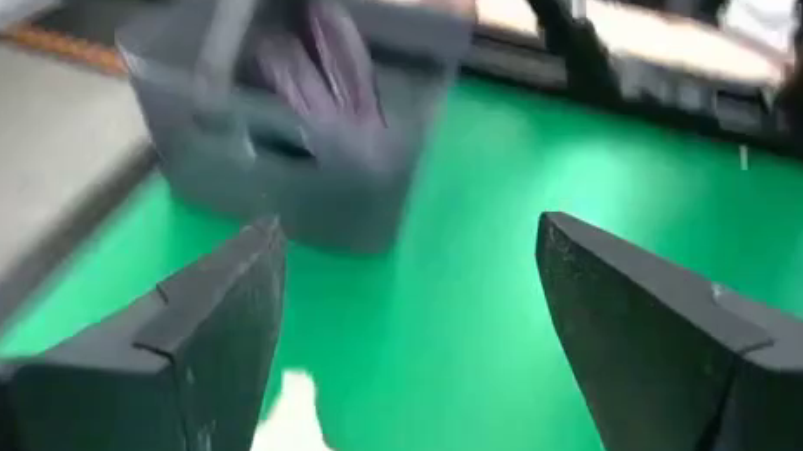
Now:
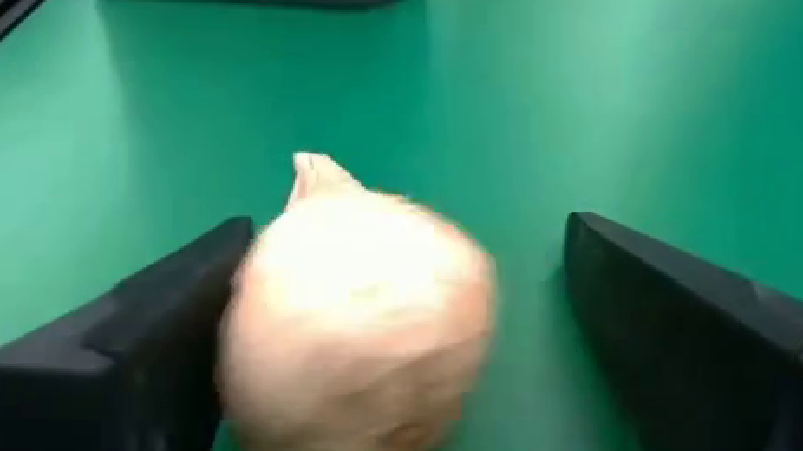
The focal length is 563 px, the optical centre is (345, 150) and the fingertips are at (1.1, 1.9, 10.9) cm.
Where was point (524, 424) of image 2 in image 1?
out of view
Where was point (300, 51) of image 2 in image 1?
[304, 284]
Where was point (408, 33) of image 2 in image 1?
[378, 283]
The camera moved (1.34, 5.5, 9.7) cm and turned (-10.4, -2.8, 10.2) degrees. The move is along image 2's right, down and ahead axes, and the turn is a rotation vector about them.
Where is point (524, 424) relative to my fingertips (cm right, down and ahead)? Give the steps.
Match in image 1: out of view, so can't triangulate
Depth ≈ 9.5 cm
Right of the camera = (x − centre x) × depth / focal length = (524 − 345) × 9.5 / 563 = 3.0 cm
Down from the camera = (y − centre y) × depth / focal length = (424 − 150) × 9.5 / 563 = 4.6 cm
From the fingertips = (right, down, depth) − fingertips = (3.0, 4.6, 9.5) − (1.1, 1.9, 10.9) = (1.9, 2.7, -1.4) cm
Between the fingers? no
